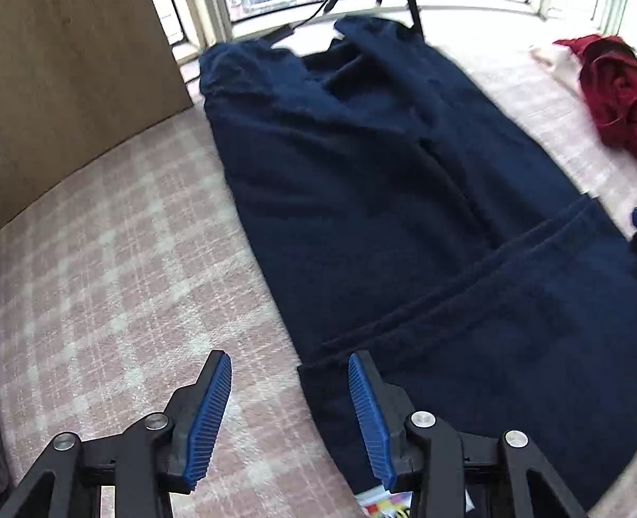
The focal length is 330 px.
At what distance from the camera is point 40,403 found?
8.06 inches

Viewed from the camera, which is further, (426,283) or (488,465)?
(426,283)

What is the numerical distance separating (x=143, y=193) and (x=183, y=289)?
136 mm

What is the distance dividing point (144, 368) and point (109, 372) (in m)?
0.038

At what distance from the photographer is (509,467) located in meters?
0.055

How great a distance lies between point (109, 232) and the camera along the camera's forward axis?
0.292 metres

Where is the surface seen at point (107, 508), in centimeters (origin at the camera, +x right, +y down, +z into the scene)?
(-16.7, 20.3, 16.0)

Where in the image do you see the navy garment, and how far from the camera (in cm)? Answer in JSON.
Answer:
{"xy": [402, 190], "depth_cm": 27.2}

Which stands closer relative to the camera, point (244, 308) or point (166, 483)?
point (166, 483)

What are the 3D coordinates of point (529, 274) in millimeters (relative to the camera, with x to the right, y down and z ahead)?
(177, 11, 228)

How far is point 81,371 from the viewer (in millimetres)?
223

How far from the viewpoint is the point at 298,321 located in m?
0.235

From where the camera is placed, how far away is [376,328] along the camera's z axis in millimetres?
221

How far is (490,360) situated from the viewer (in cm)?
20.5

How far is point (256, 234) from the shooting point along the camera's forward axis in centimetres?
27.1

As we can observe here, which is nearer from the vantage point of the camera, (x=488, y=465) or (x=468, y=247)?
(x=488, y=465)

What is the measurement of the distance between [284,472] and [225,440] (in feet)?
0.160

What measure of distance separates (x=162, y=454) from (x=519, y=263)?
0.271 m
